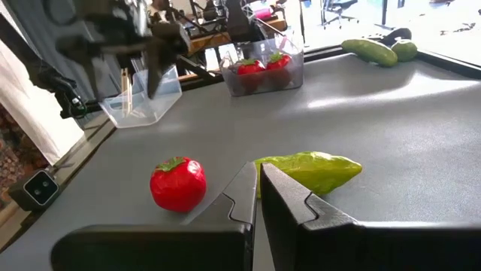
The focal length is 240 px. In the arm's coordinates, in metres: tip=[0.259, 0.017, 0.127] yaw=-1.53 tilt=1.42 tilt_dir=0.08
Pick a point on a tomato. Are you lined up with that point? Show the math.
Tomato: pixel (177, 178)
Going straight down, the gripper lands: below the picture
Error right in the picture ~ -0.108 m
Error up in the picture ~ 0.136 m
Picture right, in the arm's axes = (cos(yaw), sin(yaw)) = (cos(-1.53), sin(-1.53)) = (0.041, -0.999)
Picture up, in the arm's axes = (-sin(yaw), cos(yaw)) = (0.999, 0.041)
Move = error right * picture right + error up * picture up = -0.108 * (0.041, -0.999) + 0.136 * (0.999, 0.041) = (0.131, 0.113) m
Target = tip + move = (0.259, 0.017) + (0.131, 0.113) = (0.390, 0.130) m
Distance to move = sqrt(0.131**2 + 0.113**2) = 0.173 m
Lined up (within 0.02 m)? 0.173 >= 0.02, so no
